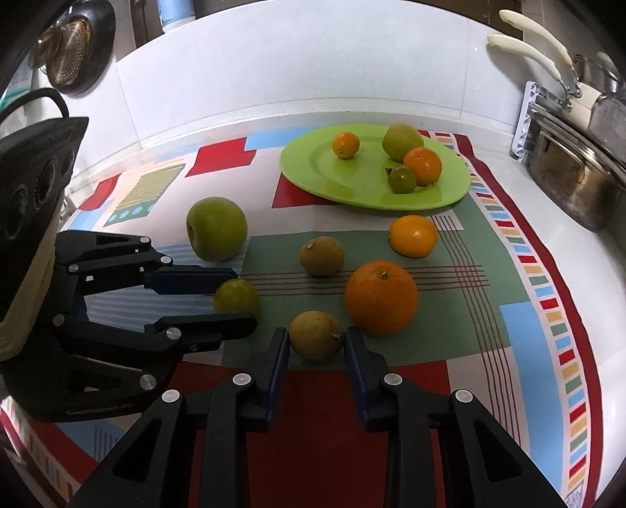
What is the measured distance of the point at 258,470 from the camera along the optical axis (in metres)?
0.09

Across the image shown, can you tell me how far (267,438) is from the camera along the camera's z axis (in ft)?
0.33

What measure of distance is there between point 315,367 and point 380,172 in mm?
211

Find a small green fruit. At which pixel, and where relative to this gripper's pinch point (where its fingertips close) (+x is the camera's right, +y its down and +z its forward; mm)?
[236, 296], offset (-47, -21, 2)

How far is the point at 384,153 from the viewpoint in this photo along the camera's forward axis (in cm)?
27.4

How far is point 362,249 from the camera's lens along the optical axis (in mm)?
179

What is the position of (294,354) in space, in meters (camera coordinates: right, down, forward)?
(-0.013, 0.049, 0.131)

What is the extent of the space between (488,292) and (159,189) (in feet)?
1.33

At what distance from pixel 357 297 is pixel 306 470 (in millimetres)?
96

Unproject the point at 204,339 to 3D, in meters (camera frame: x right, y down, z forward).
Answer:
(-0.054, 0.034, 0.104)

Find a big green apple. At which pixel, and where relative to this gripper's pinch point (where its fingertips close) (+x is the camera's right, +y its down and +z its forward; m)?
(216, 228), offset (-0.069, -0.064, 0.024)

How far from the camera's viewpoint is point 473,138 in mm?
310

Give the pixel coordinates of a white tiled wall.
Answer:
(274,67)

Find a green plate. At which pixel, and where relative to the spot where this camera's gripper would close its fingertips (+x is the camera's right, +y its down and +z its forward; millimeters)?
[313, 168], offset (-4, -145, 118)

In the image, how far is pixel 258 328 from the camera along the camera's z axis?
14.3cm

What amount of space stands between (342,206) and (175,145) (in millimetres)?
342

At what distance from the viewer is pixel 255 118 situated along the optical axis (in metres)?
0.32

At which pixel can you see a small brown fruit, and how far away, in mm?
(316,339), 111 mm

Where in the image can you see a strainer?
[74, 51]

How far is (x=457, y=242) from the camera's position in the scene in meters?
0.18

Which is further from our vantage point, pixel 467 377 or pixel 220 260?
pixel 220 260

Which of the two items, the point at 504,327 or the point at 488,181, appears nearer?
the point at 504,327

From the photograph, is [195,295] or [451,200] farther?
[451,200]
